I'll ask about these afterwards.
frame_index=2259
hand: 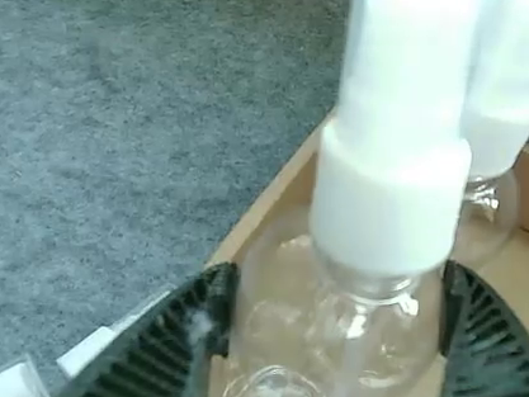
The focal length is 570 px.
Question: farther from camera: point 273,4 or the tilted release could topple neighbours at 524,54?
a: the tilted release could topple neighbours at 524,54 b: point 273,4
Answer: b

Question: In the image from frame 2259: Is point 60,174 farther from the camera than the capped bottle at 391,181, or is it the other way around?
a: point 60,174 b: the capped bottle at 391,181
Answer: a

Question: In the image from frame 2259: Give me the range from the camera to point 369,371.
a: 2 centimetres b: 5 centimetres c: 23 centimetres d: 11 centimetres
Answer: d

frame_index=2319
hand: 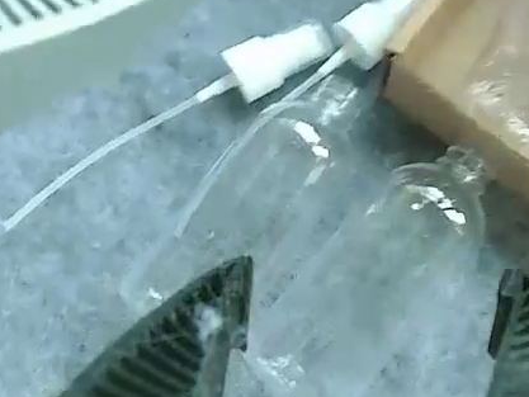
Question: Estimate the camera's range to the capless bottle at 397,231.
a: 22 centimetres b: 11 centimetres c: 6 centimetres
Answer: a

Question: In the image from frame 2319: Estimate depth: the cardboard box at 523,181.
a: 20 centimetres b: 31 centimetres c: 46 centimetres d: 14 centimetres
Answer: a

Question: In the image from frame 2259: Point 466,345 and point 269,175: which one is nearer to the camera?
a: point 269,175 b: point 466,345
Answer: b

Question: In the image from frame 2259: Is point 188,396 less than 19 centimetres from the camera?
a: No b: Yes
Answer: b

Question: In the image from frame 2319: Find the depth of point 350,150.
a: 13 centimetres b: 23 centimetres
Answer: b

